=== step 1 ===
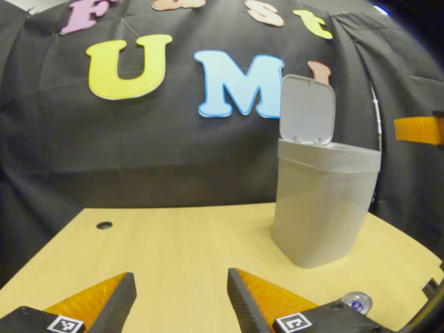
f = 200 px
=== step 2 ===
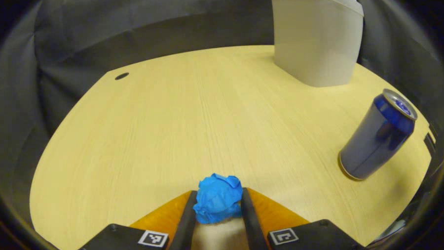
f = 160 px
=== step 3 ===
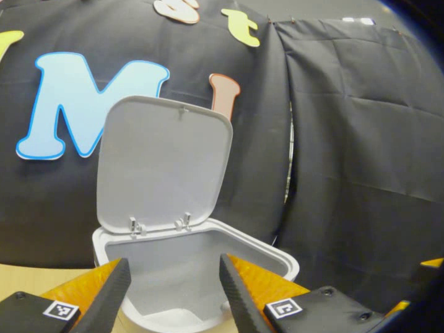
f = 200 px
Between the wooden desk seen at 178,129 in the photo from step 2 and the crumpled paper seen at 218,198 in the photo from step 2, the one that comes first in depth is the crumpled paper.
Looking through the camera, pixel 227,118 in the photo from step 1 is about 77.2 centimetres away.
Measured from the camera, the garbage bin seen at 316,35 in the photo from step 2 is 23.4 centimetres away.
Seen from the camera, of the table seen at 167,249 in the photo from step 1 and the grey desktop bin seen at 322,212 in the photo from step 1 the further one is the table.
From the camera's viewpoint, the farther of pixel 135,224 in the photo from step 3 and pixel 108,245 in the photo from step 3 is pixel 135,224 in the photo from step 3.
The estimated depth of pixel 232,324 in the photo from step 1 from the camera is 23.5 centimetres.
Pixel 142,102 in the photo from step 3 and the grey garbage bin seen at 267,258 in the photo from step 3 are 29.6 centimetres apart.
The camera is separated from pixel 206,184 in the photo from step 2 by 13.3 centimetres.
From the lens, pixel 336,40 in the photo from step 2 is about 22.4 centimetres away.
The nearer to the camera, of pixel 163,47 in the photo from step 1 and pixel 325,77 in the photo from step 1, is pixel 163,47 in the photo from step 1.
